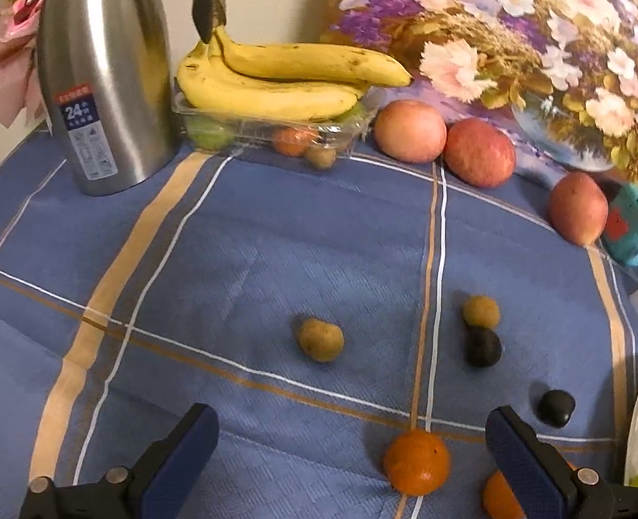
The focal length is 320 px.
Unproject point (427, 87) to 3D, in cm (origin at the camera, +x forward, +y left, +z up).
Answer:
(31.2, -11.4, 19.7)

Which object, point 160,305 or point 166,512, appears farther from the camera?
point 160,305

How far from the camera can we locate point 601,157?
27.9 cm

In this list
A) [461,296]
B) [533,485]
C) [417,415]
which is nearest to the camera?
[533,485]

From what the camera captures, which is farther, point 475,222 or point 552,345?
point 475,222

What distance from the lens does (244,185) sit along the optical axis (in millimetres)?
269

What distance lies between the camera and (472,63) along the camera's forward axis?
0.276 metres

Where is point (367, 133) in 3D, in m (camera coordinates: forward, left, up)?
(0.333, -0.049, 0.139)

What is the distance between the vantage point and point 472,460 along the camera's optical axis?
15.1cm

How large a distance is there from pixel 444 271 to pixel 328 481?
17.0 cm

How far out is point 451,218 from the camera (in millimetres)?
267

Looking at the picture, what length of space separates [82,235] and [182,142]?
13.7 cm

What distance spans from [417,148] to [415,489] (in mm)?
281

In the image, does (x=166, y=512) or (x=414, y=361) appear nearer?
(x=166, y=512)

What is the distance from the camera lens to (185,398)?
0.163 metres

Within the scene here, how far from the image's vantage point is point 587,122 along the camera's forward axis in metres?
0.262

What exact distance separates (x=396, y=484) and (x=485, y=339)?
109 millimetres

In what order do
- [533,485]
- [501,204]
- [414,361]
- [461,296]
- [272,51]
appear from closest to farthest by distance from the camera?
[533,485], [414,361], [461,296], [272,51], [501,204]

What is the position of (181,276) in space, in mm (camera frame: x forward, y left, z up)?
(211, 96, -9)

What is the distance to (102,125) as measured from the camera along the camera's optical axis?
20.7 centimetres

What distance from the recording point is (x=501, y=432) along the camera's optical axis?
0.080 meters

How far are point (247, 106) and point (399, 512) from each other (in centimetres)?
30.7

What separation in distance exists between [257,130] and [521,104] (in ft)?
0.943
